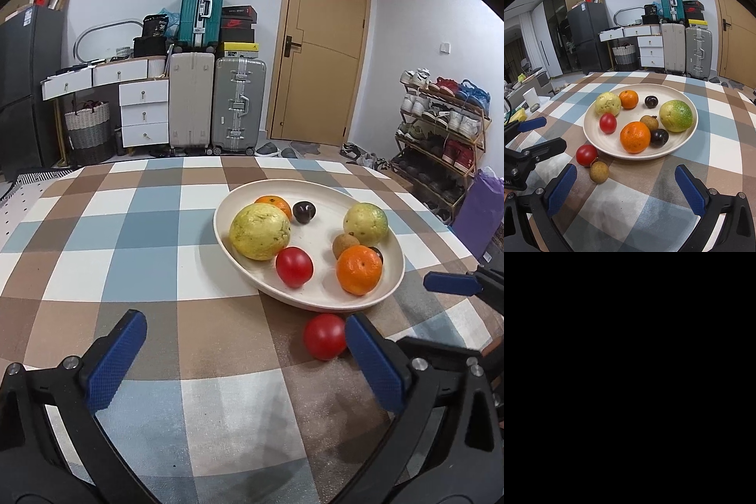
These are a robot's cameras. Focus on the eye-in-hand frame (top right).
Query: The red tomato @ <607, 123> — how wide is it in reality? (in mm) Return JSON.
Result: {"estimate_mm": 29}
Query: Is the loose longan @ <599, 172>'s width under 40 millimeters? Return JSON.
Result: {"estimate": true}
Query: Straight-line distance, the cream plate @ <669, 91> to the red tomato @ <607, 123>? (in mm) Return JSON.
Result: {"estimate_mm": 153}
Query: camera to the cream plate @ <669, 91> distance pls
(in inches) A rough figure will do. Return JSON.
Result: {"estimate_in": 9}
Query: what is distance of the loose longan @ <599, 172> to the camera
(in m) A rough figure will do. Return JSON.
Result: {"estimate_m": 0.13}
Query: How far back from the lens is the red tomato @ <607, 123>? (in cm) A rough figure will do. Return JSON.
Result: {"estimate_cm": 19}
